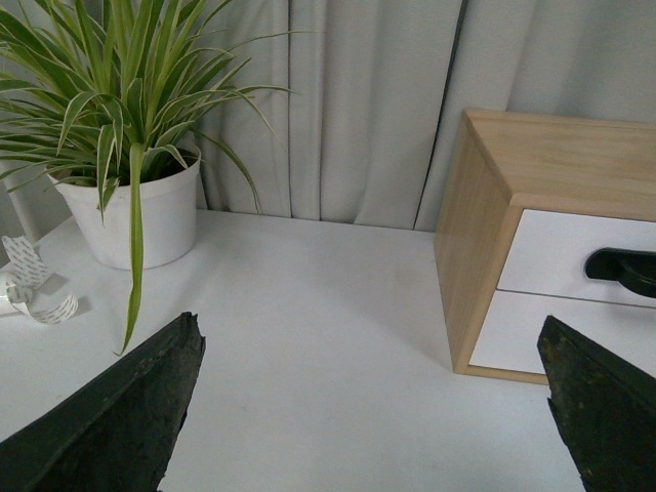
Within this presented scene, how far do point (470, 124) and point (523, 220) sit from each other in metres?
0.20

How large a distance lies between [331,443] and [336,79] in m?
0.45

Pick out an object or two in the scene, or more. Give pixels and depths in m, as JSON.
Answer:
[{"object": "curled white strip", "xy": [32, 287], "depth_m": 0.504}, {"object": "cabinet", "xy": [482, 204], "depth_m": 0.393}]

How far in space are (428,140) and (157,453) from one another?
55.7 centimetres

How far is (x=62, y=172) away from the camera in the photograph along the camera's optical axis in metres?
0.48

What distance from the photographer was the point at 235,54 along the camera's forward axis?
0.53 meters

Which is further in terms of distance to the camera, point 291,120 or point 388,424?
point 291,120

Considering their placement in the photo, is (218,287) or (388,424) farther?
(218,287)

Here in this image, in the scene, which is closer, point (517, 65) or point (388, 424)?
point (388, 424)

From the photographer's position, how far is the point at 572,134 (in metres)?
0.46

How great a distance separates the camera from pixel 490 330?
0.39 meters

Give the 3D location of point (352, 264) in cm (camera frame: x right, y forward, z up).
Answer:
(3.5, 59.1, -1.9)

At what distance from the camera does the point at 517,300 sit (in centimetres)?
36.3

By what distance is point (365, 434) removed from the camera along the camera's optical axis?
37.2 centimetres

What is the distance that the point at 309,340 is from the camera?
466mm

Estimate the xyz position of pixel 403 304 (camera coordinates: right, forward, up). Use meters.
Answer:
(0.096, 0.523, -0.068)

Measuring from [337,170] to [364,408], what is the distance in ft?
1.22

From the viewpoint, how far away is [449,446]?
365 mm
